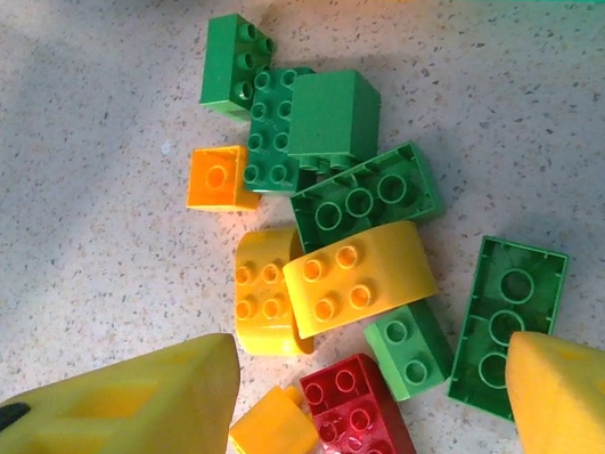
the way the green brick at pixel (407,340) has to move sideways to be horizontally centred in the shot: left.
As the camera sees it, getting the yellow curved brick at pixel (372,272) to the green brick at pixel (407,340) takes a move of 1 cm to the right, 3 cm down and 0 cm back.
